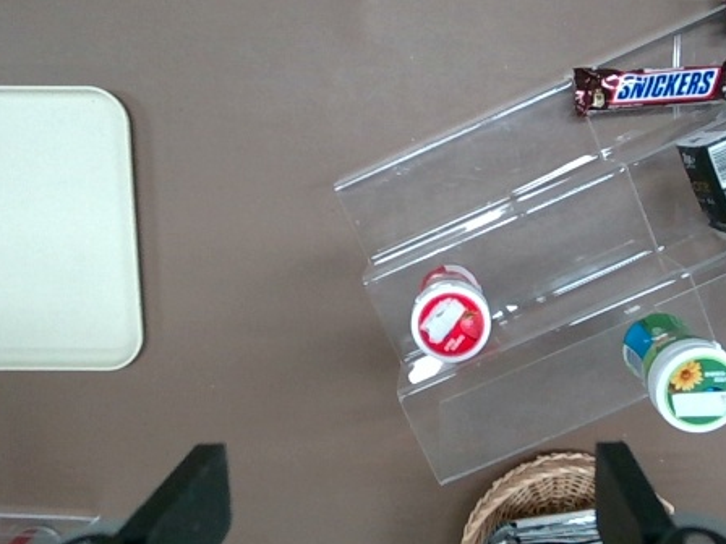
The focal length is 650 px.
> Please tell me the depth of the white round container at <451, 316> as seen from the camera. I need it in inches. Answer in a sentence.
The camera is separated from the white round container at <451, 316> by 15.8 inches.
